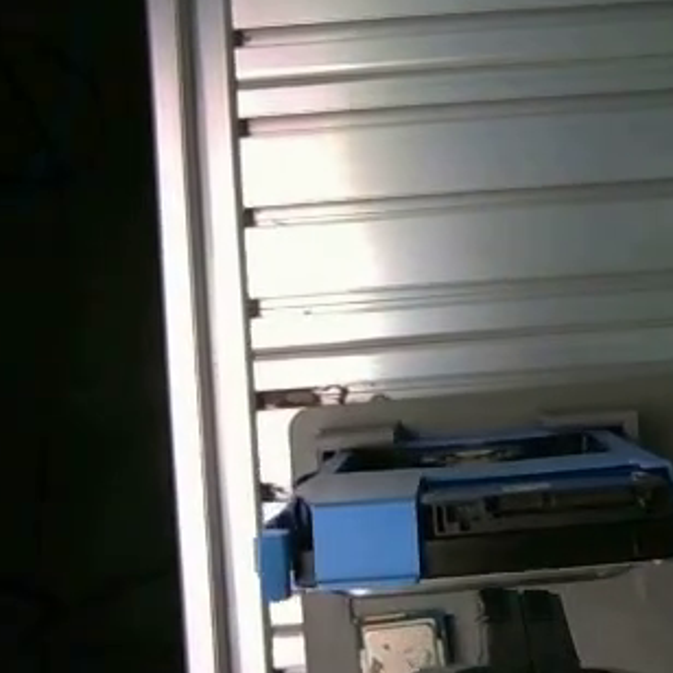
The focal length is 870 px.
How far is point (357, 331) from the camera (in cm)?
37.6
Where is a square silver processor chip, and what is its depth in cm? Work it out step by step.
Position in the image: (403, 643)
Opposite edges: (361, 660), (446, 655)
Span in pixels = sqrt((446 - 361)**2 + (660 - 655)**2) = 85 px
Physical span ~ 3.4 cm
Distance from the camera = focal length * physical span / span in pixels = 870 * 3.4 / 85 = 34.8 cm
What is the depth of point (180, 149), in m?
0.38
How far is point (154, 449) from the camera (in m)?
1.19
